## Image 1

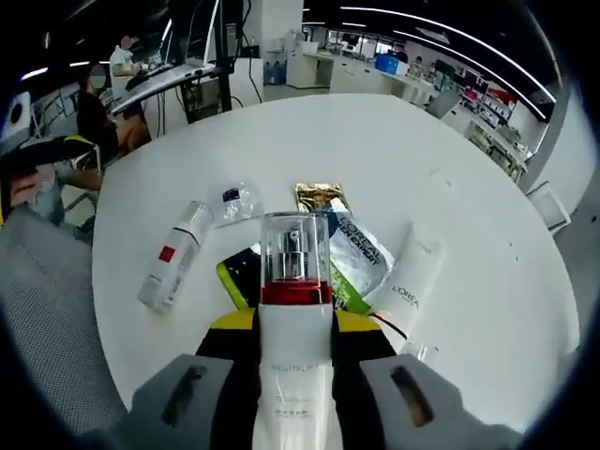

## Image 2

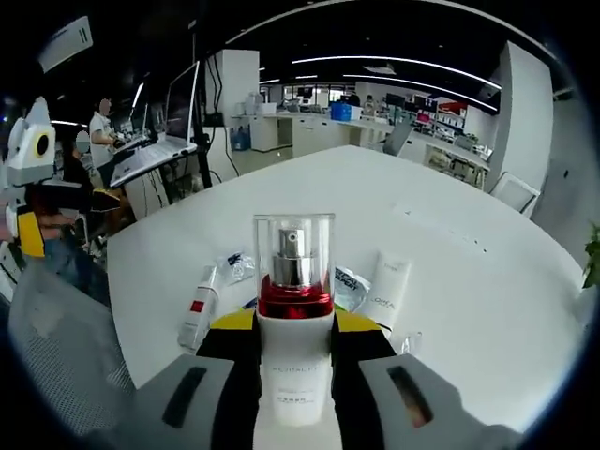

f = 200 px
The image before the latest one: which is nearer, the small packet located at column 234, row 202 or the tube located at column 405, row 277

the tube

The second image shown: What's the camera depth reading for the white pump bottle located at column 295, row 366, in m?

0.083 metres

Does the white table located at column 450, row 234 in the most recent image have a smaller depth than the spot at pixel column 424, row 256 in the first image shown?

no

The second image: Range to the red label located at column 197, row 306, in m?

0.197 metres

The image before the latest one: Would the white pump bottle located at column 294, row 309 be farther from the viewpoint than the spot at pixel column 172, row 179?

no

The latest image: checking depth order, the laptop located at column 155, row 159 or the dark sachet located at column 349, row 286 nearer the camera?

the dark sachet

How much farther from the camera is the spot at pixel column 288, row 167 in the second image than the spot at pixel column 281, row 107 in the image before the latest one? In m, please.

0.227 metres

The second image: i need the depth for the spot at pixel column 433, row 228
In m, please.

0.372 metres

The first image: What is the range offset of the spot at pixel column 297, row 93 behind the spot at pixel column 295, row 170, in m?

2.473 metres

